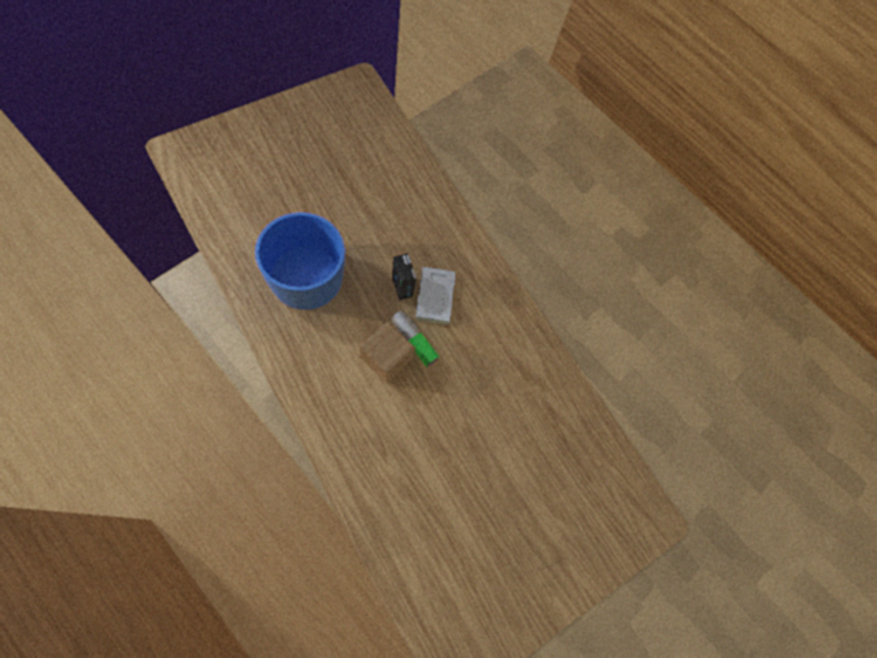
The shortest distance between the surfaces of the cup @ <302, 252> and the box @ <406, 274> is 2.0 in.
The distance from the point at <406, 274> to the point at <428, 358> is 3.6 in.
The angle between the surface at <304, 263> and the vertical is 90 deg.
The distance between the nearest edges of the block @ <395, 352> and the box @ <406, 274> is 1.6 in.
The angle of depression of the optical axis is 68 deg.
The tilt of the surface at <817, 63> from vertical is 0 deg.
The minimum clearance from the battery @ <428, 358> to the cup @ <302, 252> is 2.6 in.
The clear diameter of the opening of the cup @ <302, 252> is 3.2 in.
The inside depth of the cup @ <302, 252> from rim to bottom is 2.3 in.
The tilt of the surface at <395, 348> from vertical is 90 deg.
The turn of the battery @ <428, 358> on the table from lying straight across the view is 53 deg.
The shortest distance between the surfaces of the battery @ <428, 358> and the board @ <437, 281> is 0.3 in.
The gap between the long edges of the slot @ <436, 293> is 0.7 in.
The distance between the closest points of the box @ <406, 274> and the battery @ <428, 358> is 0.7 in.
